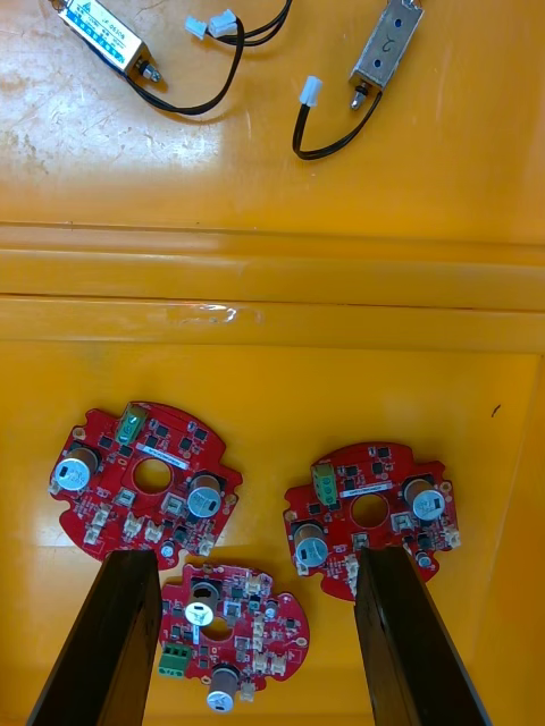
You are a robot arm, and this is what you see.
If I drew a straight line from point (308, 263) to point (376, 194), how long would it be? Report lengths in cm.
around 7.9 centimeters

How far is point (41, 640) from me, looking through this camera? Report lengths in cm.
around 26.5 centimeters

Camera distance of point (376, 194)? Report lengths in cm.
around 20.0 centimeters

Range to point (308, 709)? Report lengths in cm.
around 28.6 centimeters

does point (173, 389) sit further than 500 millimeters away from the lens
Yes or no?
no

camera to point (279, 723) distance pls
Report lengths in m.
around 0.286 meters

